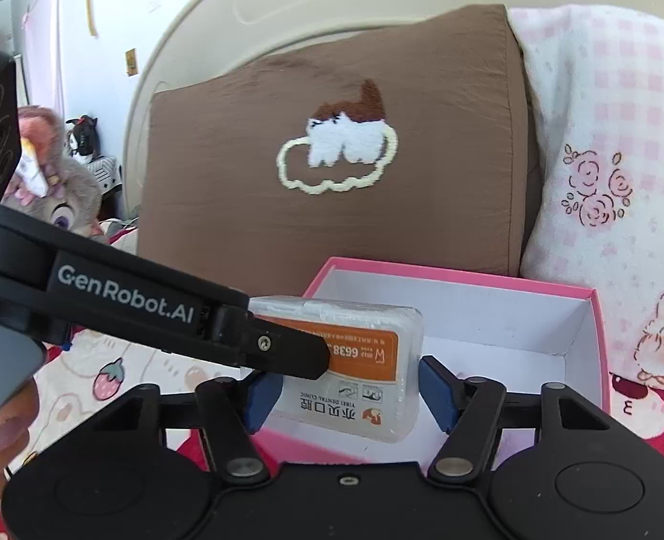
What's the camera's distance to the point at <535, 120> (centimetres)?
Approximately 29.8 centimetres.
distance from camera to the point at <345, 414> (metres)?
Approximately 0.120 metres.
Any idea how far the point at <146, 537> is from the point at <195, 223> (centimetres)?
Approximately 49.8 centimetres.
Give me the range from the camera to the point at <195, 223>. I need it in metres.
Approximately 0.490 metres.
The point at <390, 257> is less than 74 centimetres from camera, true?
Yep.
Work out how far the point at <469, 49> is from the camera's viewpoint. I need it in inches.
Approximately 10.4 inches.
